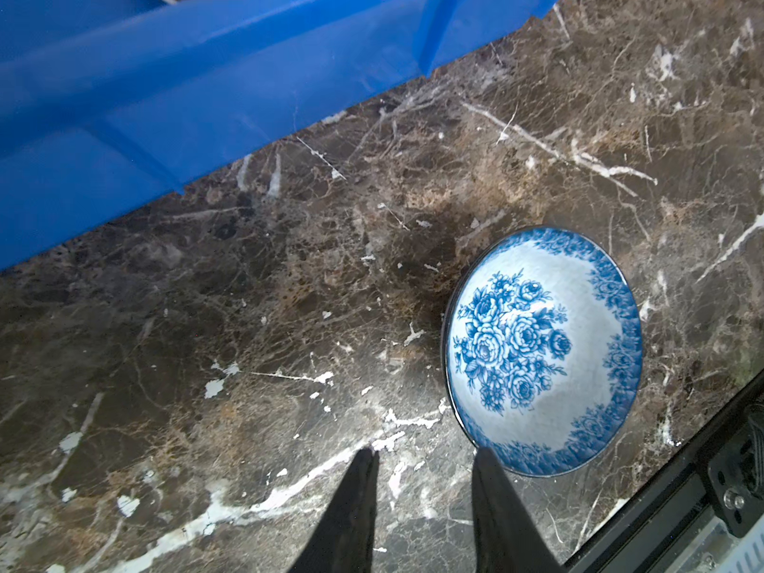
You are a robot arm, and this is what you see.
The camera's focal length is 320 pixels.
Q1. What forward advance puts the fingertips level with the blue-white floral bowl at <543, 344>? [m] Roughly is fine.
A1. 0.11 m along the approach axis.

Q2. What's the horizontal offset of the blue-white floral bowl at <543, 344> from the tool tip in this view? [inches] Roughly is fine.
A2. Should be 3 in right.

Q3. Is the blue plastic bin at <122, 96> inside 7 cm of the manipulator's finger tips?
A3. nope

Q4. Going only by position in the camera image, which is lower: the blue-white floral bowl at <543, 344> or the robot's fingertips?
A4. In the camera image, the robot's fingertips appear lower than the blue-white floral bowl at <543, 344>.

